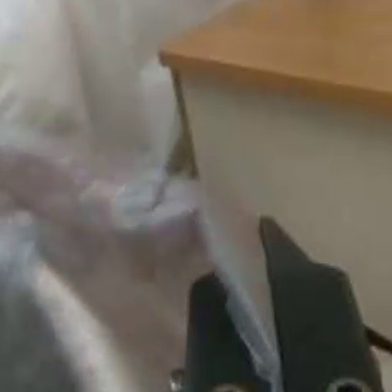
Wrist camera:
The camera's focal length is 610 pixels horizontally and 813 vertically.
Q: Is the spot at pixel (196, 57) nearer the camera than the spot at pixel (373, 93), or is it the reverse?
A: The spot at pixel (373, 93), I think.
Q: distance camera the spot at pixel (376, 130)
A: Maybe 39.2 centimetres.
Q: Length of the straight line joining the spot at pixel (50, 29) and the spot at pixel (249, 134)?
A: Roughly 19.4 centimetres in a straight line.
